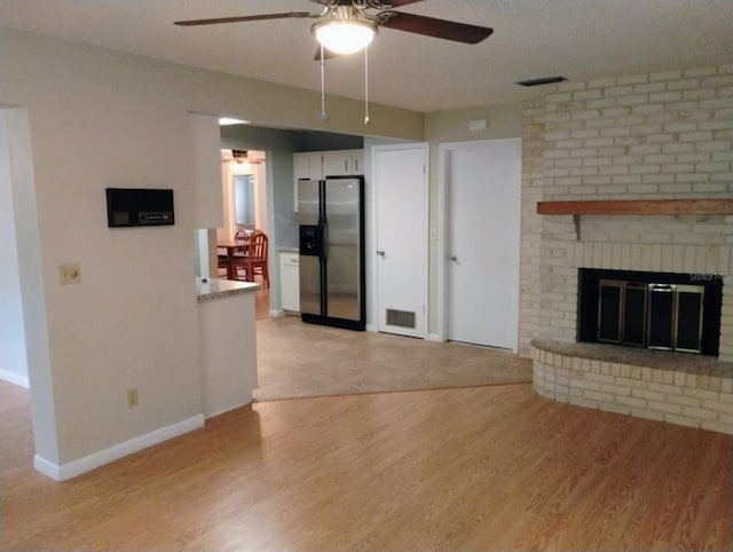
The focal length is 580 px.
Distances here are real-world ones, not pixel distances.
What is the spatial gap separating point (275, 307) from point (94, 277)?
13.9 ft

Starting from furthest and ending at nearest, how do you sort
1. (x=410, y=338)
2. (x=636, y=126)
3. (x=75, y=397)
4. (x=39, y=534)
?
(x=410, y=338), (x=636, y=126), (x=75, y=397), (x=39, y=534)

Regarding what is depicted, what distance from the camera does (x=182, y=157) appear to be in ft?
11.8

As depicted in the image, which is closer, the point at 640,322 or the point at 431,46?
the point at 431,46

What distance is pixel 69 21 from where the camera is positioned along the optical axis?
8.76ft

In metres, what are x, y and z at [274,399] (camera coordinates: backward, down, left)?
(-4.33, 0.92, 0.69)

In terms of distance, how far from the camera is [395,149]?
19.9 feet

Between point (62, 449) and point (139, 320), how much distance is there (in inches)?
31.2

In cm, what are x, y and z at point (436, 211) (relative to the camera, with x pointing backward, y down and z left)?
(-587, -65, -71)

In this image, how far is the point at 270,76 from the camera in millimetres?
3904

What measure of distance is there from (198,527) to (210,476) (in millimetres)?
495

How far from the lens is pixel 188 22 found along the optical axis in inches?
83.0

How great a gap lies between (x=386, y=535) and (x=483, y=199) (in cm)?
370

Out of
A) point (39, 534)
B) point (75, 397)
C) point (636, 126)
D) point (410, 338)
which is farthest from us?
point (410, 338)

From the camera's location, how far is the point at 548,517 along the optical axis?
107 inches

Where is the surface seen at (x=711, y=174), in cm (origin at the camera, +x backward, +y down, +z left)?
(-392, -68, -233)

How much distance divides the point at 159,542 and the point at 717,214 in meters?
3.66

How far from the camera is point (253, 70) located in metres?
3.72

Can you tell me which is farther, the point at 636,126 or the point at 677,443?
the point at 636,126

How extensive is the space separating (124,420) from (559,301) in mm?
3220

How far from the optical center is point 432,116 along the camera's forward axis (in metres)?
5.78

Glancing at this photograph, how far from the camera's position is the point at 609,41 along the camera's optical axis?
3.14 metres

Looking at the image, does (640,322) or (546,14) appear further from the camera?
(640,322)
